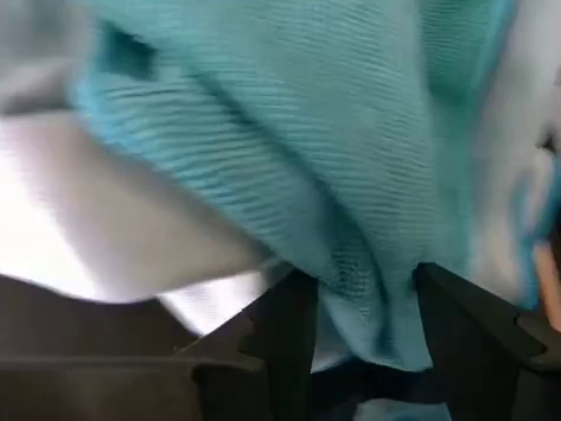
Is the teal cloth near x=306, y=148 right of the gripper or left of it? left
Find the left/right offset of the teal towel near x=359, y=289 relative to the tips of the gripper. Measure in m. left by 0.003 meters
